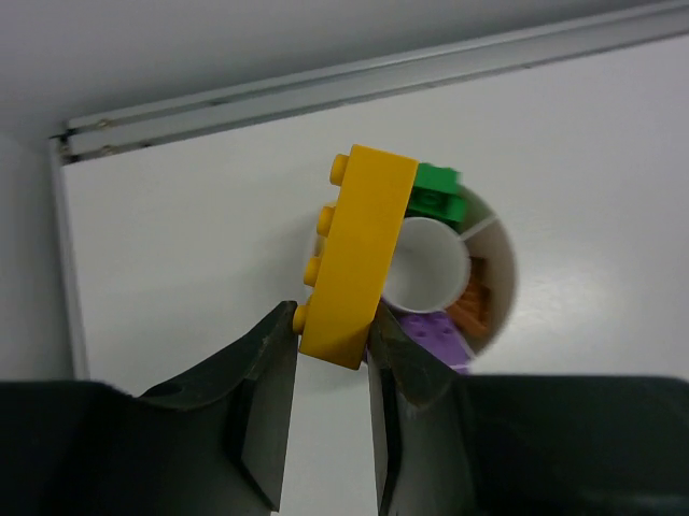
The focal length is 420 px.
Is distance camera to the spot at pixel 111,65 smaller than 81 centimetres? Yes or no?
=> yes
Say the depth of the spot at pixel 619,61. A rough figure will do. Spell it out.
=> forty-three centimetres
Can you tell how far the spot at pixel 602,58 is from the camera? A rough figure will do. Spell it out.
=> forty-three centimetres
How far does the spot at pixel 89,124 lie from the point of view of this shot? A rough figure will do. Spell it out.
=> forty-three centimetres
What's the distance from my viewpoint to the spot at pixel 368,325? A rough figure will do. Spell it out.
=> twelve centimetres
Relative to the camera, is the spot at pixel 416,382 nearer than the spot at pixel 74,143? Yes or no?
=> yes
